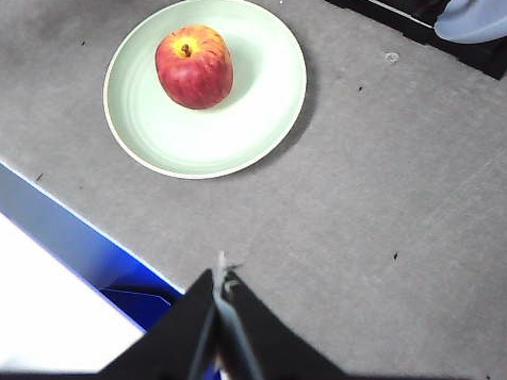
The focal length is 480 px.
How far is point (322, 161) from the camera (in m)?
0.450
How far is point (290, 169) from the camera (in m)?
0.451
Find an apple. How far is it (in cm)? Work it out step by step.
Position in the image: (194, 66)
Endpoints: (186, 25), (202, 109)
Size in pixels = √((202 − 186)² + (109 − 25)²) = 86 px
Physical size ≈ 7.6 cm
Depth = focal length × physical size ÷ size in pixels = 480 × 7.6 ÷ 86 = 42.4 cm
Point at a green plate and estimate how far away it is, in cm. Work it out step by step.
Position in the image: (250, 115)
Endpoints: (103, 88), (306, 88)
Size in pixels = 306 − 103 = 203 px
Physical size ≈ 19.8 cm
Depth = focal length × physical size ÷ size in pixels = 480 × 19.8 ÷ 203 = 46.8 cm
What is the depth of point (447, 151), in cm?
43.5
